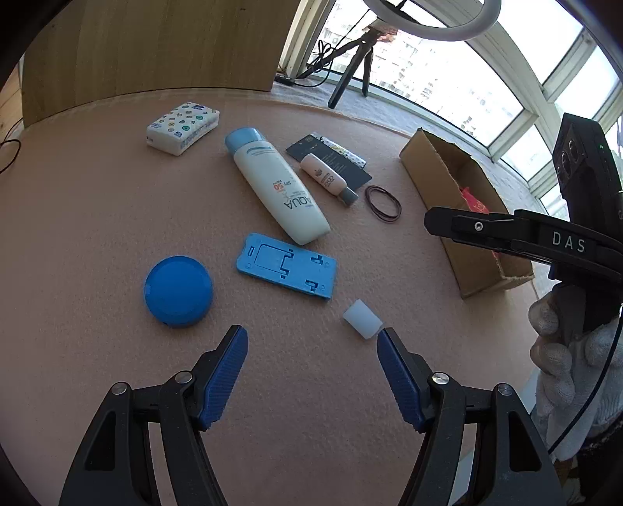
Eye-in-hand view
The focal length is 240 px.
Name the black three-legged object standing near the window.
a tripod
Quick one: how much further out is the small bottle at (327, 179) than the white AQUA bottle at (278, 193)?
4.5 centimetres
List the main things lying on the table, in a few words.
bottles, tissue pack, blue disc, blue plastic piece, white block, hair tie, cards, cardboard box
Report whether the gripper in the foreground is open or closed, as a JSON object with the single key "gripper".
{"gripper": "open"}
